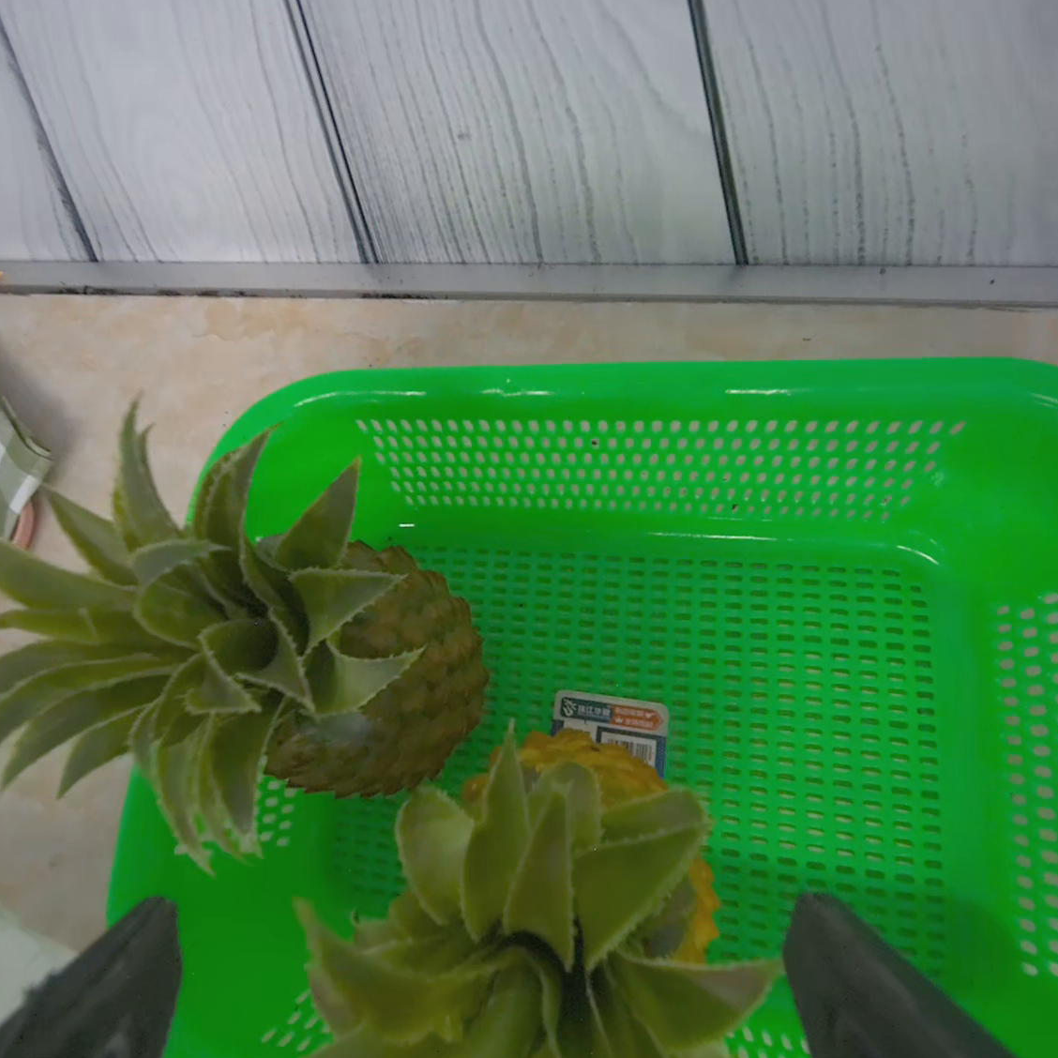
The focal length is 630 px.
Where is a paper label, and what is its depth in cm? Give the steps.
Position in the image: (610, 726)
Edges: (552, 724), (666, 740)
Size in pixels = sqrt((666 - 552)^2 + (740 - 724)^2) = 115 px
Real size ≈ 5.4 cm
Depth = focal length * real size / size in pixels = 630 * 5.4 / 115 = 29.6 cm
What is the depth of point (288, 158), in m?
0.352
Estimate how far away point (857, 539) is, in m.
0.297
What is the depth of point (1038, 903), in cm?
23.9
